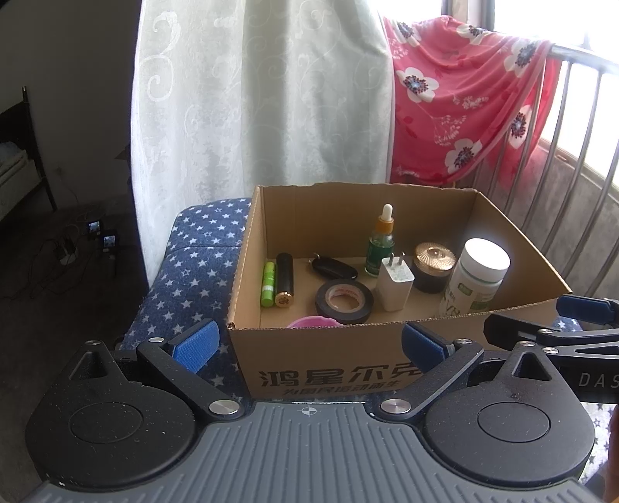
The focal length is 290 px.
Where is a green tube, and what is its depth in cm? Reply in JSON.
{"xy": [267, 296], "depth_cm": 32.4}
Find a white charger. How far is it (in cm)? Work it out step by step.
Location: (396, 278)
Opposite edges: (388, 311), (401, 254)
Size in the image = √((401 − 388)² + (311 − 254)²) = 58 px
Actual size ≈ 6.7 cm
Distance from the camera = focal length × actual size / size in the image = 290 × 6.7 / 58 = 33.5 cm
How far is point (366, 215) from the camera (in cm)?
37.0
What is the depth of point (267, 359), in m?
0.192
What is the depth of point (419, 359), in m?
0.111
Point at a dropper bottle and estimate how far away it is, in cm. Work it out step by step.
Location: (381, 240)
Opposite edges: (369, 238), (393, 242)
Size in the image = √((393 − 369)² + (242 − 238)²) = 24 px
Actual size ≈ 3.1 cm
Distance from the camera = focal length × actual size / size in the image = 290 × 3.1 / 24 = 37.5 cm
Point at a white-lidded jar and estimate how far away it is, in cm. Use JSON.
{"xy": [478, 274], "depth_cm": 23.8}
